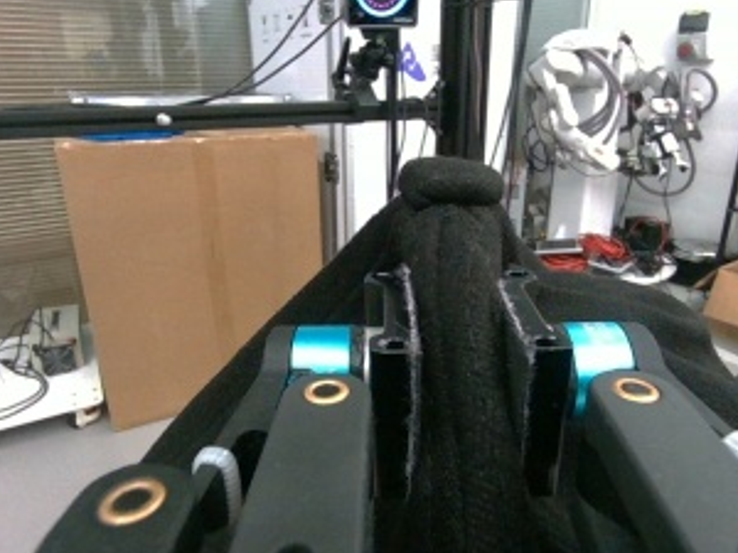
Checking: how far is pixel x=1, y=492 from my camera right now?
1.47 m

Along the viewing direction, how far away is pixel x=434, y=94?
1.13 m

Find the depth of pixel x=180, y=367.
1.73 m

